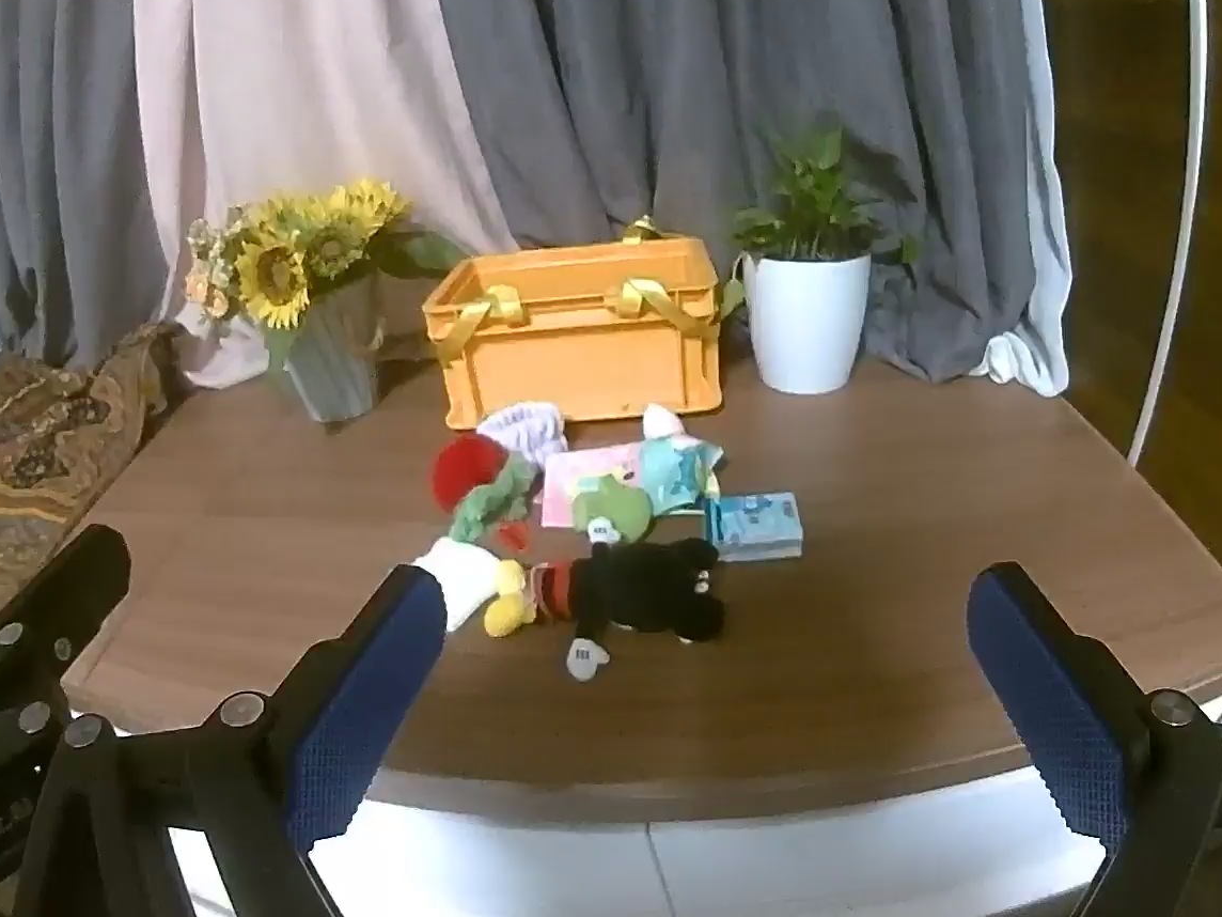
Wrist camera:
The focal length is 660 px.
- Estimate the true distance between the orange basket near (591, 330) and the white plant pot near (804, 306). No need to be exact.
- My estimate is 22 cm.
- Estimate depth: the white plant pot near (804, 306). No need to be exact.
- Roughly 66 cm.
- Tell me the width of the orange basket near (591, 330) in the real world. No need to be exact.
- Roughly 28 cm.
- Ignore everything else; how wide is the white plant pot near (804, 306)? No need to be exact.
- Something like 12 cm.
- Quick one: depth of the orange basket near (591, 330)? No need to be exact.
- Its depth is about 63 cm.
